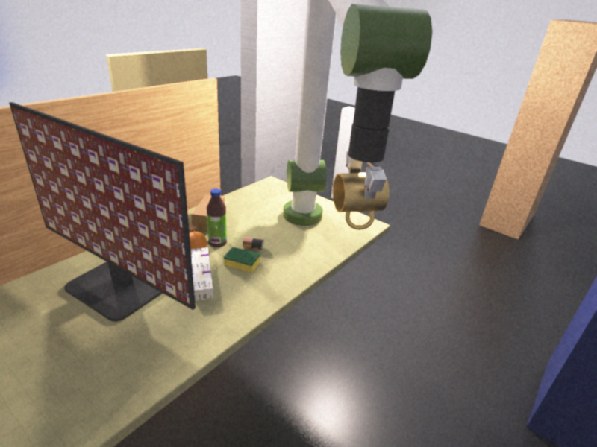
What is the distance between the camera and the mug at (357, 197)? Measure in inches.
about 30.0 inches
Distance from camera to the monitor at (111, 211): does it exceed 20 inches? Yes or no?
yes
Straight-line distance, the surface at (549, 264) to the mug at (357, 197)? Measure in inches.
about 90.7 inches
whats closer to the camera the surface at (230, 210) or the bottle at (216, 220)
the bottle at (216, 220)
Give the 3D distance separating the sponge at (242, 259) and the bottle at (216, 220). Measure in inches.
about 5.8 inches
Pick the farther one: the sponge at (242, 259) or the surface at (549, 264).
the surface at (549, 264)
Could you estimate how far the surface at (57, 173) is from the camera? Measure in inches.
about 37.6 inches
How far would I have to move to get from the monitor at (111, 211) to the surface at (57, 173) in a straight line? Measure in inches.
about 7.6 inches
